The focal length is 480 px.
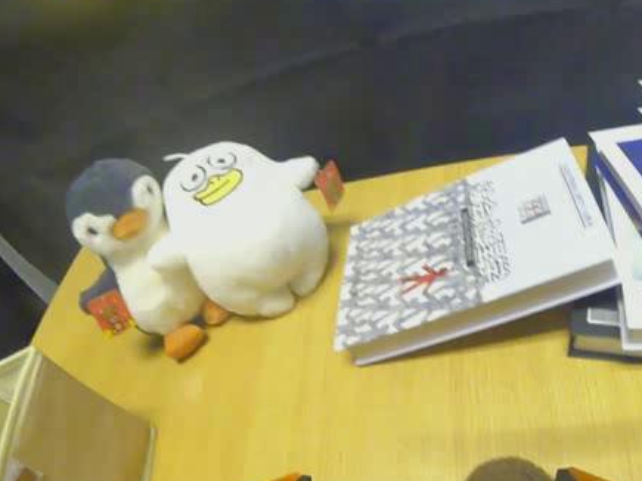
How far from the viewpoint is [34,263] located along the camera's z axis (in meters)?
1.026

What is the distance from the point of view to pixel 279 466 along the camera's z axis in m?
0.375

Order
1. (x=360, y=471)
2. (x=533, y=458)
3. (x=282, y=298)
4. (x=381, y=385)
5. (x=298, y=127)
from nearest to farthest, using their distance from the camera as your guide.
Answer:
(x=533, y=458) → (x=360, y=471) → (x=381, y=385) → (x=282, y=298) → (x=298, y=127)

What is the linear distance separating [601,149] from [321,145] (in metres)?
0.416

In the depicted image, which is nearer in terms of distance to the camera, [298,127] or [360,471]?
[360,471]

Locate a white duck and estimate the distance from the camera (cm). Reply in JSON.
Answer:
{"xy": [244, 223], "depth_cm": 45.9}

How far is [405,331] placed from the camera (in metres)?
0.374

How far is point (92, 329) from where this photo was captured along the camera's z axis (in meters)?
0.649

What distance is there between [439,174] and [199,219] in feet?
1.010

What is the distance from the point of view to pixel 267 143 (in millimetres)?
722

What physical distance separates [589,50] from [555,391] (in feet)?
1.661

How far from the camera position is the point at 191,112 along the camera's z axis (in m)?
0.700

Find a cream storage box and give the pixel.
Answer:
(30, 474)

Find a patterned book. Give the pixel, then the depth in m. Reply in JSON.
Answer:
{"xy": [465, 253], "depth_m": 0.392}

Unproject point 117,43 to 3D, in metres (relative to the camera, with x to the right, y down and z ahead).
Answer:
(-0.322, -0.339, 0.628)

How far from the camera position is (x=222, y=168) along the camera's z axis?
1.563 ft

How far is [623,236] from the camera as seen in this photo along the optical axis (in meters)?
0.331

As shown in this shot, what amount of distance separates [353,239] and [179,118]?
1.255 feet

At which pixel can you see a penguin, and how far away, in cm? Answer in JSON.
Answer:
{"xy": [126, 253], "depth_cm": 46.7}

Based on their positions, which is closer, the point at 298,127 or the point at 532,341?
the point at 532,341

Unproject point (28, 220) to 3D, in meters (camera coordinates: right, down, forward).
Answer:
(-0.625, -0.067, 0.891)
